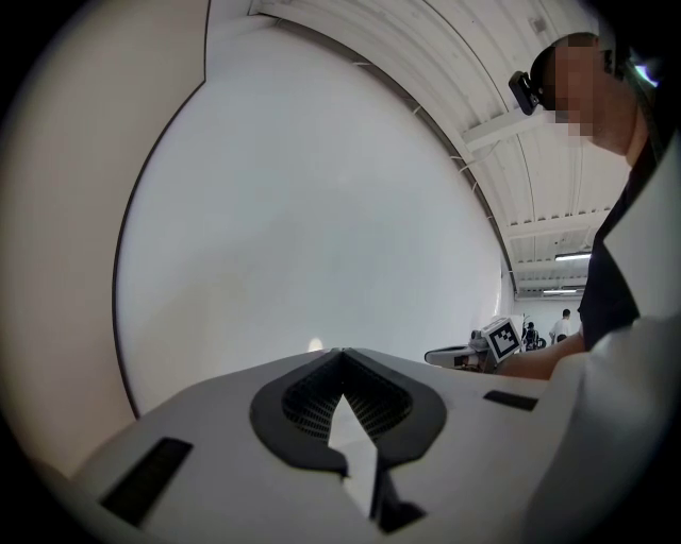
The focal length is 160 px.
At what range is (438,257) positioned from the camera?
86.4 centimetres

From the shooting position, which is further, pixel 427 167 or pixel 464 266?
pixel 464 266

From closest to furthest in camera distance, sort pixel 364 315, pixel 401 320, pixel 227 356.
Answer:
pixel 227 356, pixel 364 315, pixel 401 320

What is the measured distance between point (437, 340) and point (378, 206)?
0.818 meters

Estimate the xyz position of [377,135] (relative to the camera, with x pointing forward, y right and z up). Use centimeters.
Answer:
(67.9, 18.7, 70.9)

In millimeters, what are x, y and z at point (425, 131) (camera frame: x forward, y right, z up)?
(1035, 728, 1220)

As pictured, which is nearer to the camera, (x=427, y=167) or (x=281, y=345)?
(x=281, y=345)

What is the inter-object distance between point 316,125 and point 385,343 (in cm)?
91.7

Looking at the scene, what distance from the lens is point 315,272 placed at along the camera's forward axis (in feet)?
1.560

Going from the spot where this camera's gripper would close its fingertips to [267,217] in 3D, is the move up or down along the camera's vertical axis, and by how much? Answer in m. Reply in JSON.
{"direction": "up", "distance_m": 0.203}

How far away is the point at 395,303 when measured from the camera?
25.35 inches

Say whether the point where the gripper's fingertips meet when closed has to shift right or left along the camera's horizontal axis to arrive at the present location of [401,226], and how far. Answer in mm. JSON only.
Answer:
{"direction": "right", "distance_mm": 270}

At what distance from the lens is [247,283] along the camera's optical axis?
1.233 feet

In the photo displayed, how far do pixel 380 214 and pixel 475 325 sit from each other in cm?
146.0

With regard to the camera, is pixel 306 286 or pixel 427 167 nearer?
pixel 306 286

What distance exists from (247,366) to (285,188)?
51.5 centimetres

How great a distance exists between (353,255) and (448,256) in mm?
767

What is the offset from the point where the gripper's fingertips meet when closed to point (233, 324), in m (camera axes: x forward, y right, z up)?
(0.240, -0.278, -0.081)

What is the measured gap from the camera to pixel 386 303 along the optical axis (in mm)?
617

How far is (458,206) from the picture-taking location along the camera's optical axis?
115.0 centimetres

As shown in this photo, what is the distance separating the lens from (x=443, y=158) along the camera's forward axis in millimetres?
1137

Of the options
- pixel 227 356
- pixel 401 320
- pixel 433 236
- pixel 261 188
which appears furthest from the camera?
pixel 433 236

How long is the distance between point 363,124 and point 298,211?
635 millimetres

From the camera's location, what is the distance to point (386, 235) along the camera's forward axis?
2.104 ft

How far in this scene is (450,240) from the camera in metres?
0.980

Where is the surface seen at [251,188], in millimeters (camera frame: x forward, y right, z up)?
(388, -250, 233)

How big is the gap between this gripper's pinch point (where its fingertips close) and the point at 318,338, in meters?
0.394
